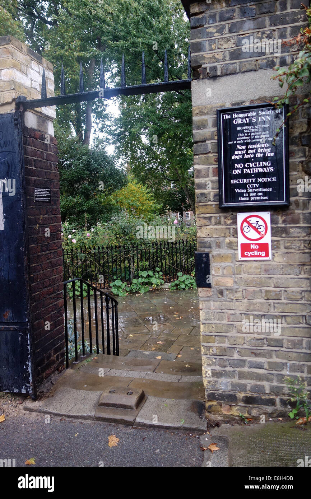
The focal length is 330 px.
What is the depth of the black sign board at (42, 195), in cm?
326.8
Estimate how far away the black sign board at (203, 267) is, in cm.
256.6
